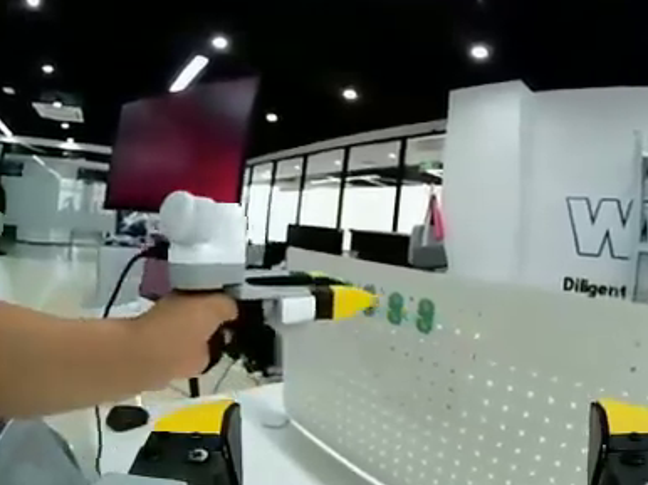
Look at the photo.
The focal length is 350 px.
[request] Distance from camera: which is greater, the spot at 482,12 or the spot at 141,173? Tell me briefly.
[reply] The spot at 482,12, by depth.
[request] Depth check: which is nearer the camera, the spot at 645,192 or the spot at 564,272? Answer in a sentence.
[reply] The spot at 645,192 is in front.
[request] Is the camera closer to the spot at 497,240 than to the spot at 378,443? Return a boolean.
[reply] False
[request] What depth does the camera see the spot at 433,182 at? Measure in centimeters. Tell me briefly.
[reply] Estimated at 381 cm.
